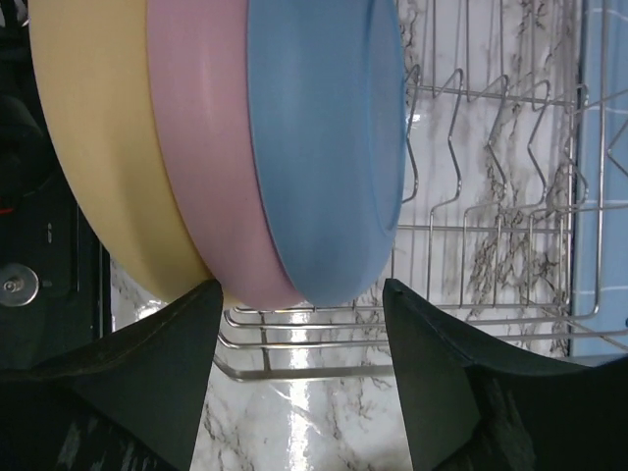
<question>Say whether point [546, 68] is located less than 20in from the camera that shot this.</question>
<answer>yes</answer>
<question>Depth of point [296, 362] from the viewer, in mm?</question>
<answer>Looks like 308mm.</answer>
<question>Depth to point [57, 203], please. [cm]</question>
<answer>The depth is 26.1cm.</answer>
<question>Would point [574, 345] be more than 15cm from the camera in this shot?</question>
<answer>yes</answer>
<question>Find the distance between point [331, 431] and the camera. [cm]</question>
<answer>31.9cm, roughly.</answer>
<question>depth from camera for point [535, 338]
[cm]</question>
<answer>Estimated at 34.1cm.</answer>
